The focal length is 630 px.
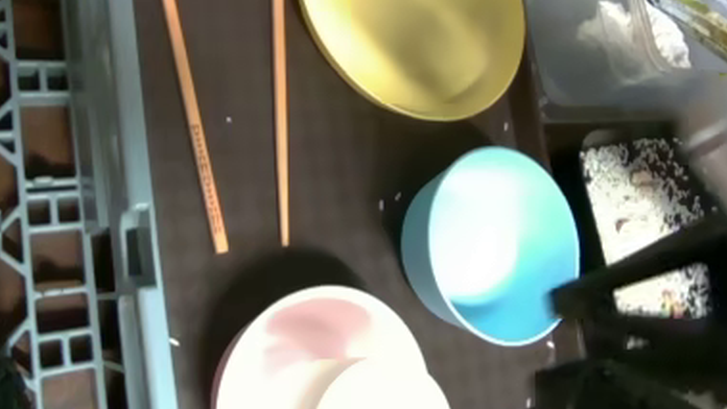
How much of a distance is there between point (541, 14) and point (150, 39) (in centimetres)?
29.7

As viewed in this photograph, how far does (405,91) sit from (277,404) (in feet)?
0.734

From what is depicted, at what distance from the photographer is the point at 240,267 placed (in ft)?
1.138

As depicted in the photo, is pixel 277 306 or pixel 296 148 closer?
pixel 277 306

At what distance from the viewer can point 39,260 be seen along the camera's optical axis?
28.9 cm

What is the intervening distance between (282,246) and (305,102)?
0.091 metres

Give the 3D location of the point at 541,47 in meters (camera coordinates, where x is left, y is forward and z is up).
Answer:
(-0.135, 0.488, 0.121)

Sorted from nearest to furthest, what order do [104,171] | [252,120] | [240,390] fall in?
[104,171] < [240,390] < [252,120]

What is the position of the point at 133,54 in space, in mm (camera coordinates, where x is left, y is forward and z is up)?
(92, 237, 59)

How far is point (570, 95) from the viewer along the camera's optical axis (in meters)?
0.484

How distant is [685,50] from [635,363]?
0.406 m

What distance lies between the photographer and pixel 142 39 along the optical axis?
334 millimetres

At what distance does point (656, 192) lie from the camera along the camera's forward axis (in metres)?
0.547

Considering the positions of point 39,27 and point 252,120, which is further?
point 252,120

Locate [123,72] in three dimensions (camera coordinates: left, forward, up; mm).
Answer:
(94, 234, 52)

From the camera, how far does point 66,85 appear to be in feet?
0.991

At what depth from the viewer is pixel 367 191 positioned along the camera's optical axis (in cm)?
39.9

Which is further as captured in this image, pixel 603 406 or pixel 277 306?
pixel 277 306

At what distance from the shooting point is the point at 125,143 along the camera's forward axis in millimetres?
230

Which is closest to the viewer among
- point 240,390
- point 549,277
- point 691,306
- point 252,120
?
point 240,390

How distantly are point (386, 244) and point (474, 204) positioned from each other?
0.078 metres

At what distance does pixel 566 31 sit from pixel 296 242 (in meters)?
0.260

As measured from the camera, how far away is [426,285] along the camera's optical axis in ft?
1.243
